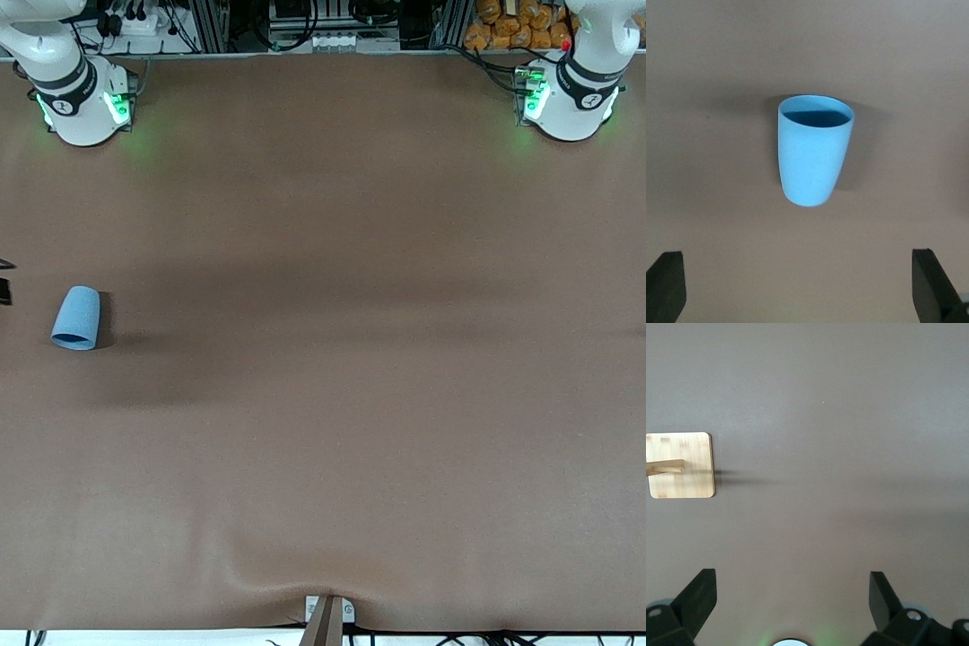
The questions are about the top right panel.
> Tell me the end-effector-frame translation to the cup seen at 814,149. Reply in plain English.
Head 3 mm right, 1 mm up and 221 mm forward.
